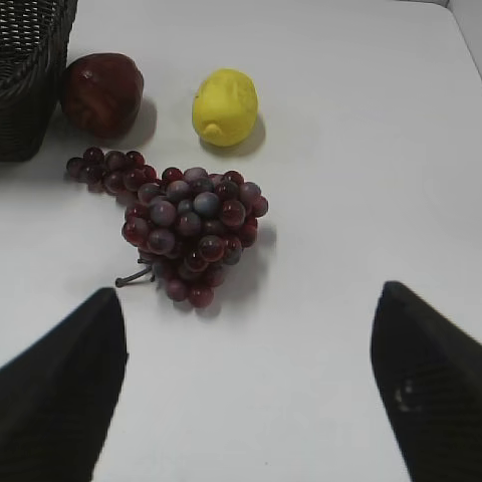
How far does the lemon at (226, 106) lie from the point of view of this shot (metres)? 0.442 m
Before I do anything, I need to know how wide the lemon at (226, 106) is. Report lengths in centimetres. 6.2 cm
